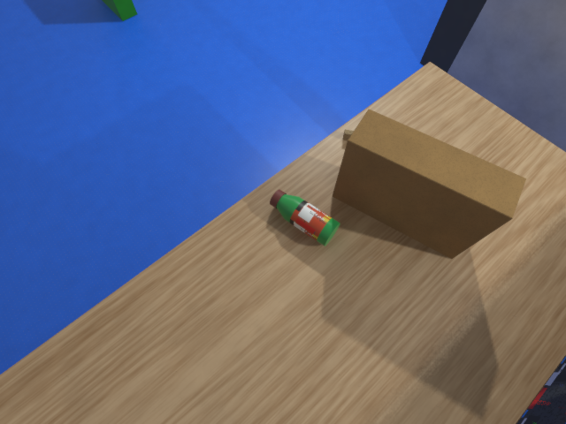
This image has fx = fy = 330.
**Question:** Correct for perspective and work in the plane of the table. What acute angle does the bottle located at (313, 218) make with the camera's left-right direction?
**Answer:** 37 deg

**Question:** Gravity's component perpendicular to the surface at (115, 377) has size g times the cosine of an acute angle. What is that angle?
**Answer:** 0 deg

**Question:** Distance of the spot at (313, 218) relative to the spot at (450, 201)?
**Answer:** 191 millimetres

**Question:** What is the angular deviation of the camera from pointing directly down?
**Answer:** 26 deg

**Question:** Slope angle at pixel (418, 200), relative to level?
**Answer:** 90 deg

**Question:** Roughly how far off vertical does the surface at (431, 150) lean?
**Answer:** 90 deg

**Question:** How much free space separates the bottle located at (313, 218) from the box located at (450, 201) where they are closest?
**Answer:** 47 millimetres

